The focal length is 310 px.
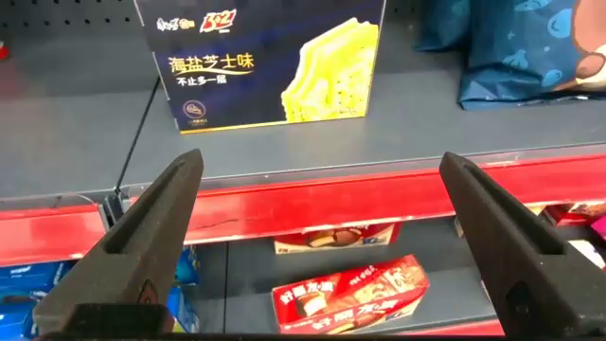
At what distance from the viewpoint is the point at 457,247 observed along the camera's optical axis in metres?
0.771

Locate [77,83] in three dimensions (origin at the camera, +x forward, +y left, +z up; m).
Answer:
(0.379, 0.278, 0.106)

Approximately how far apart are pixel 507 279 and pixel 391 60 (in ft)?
1.274

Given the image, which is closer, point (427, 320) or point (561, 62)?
point (561, 62)

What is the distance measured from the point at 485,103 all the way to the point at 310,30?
218 millimetres

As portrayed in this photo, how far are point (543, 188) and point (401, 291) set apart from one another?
36.1 cm

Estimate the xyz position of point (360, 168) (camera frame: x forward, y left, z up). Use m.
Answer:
(0.285, -0.053, 0.001)

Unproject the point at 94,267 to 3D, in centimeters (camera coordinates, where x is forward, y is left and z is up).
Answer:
(7.0, 4.7, -2.2)

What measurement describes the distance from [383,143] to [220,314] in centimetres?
56.5

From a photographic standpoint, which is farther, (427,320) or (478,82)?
(427,320)

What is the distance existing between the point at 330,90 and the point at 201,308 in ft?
1.919

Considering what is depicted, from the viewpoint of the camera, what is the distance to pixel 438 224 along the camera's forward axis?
80.3 cm

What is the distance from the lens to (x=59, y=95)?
0.360m

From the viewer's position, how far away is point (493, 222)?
0.294 ft

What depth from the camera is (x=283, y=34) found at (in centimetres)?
27.6

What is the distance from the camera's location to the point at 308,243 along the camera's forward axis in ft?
2.473

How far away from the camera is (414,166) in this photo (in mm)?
289

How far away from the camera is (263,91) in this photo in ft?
1.017

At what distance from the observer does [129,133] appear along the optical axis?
1.016 feet

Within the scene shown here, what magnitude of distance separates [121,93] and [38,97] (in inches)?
3.83

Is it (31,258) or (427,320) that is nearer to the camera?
(31,258)
